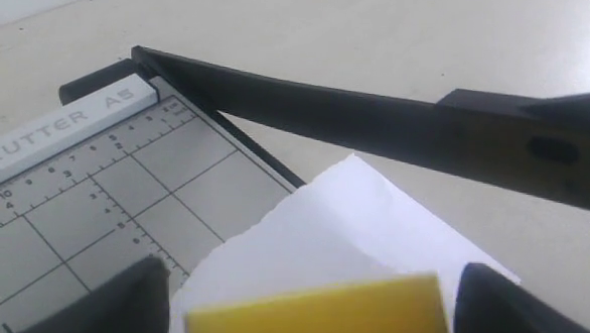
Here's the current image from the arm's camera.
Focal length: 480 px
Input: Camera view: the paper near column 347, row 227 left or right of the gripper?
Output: right
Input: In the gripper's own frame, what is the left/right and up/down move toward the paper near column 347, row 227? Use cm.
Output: right: 1.6, down: 2.5
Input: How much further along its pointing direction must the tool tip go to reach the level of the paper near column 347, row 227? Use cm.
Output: 9.3
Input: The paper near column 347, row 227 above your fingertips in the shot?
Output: yes
